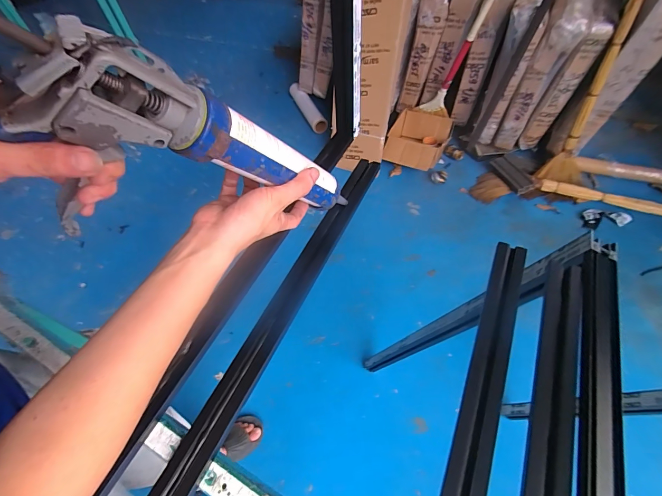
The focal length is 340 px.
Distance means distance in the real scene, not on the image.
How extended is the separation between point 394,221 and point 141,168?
1.477m

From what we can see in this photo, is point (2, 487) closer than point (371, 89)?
Yes

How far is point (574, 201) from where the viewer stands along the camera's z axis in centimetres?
155.4

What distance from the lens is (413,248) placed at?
1.544 meters

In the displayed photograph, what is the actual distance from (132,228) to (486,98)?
1915 mm

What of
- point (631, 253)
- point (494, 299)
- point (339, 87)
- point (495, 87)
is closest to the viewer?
point (494, 299)

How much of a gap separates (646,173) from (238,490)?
6.907 feet

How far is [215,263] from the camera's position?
1.013ft

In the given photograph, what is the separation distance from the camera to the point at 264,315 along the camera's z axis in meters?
0.445

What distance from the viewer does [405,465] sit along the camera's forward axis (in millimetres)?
1027

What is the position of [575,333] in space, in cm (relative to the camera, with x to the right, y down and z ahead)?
(30.7, 10.8, 42.3)

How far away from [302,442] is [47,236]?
1.703m

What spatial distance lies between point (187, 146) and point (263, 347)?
262 millimetres

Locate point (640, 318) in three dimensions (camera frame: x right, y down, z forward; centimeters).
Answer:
(116.3, 26.5, 126.2)

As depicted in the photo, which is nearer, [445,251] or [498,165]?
[445,251]

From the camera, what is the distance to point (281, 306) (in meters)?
0.454

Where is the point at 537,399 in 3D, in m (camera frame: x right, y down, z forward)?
(0.256, 0.188, 0.417)

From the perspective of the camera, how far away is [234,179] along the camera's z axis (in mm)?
369

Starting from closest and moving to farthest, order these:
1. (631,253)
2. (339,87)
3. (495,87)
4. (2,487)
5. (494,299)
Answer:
(2,487), (494,299), (631,253), (495,87), (339,87)

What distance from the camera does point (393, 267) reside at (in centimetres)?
146.8

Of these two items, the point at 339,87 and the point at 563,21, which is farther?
the point at 339,87

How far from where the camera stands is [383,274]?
56.99 inches

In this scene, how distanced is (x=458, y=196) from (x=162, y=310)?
1618 millimetres
